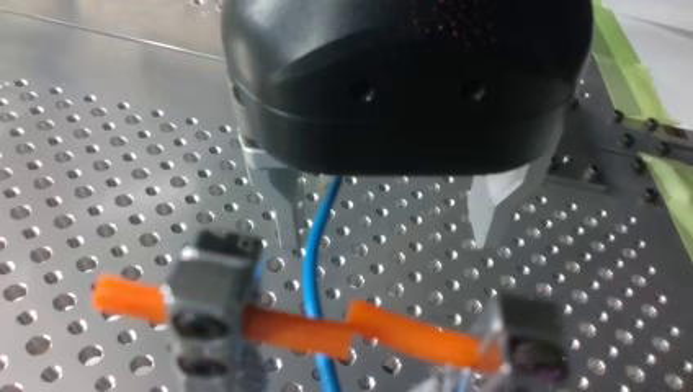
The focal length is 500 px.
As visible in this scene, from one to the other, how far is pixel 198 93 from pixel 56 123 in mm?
81

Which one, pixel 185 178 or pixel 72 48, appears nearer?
pixel 185 178

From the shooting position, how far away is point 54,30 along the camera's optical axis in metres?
0.330

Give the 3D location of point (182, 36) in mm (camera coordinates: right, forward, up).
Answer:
(-121, 354, 124)

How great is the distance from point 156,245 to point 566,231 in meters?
0.228

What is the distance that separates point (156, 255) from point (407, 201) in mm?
138

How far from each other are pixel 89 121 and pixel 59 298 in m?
0.114

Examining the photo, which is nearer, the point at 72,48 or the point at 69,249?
the point at 69,249

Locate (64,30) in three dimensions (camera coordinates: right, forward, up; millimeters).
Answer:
(-192, 332, 121)

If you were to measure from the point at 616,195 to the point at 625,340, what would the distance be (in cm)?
11.3

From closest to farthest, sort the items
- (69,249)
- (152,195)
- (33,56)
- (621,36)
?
(69,249), (152,195), (33,56), (621,36)

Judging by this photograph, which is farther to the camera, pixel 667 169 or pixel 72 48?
pixel 667 169

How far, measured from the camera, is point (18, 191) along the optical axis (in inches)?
9.46

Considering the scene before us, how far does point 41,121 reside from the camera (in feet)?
0.895

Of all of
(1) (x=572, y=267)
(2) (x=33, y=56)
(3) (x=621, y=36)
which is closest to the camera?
(1) (x=572, y=267)

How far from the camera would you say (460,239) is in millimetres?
275

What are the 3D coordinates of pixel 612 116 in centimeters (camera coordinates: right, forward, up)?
(20.6, 39.6, 7.5)

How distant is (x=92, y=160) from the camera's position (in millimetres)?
261

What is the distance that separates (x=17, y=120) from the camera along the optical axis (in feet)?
0.885

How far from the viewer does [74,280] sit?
0.704ft

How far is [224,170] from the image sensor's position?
27.5 cm

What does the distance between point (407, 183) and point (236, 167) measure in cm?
10.1

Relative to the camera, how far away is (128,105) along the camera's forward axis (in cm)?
29.6
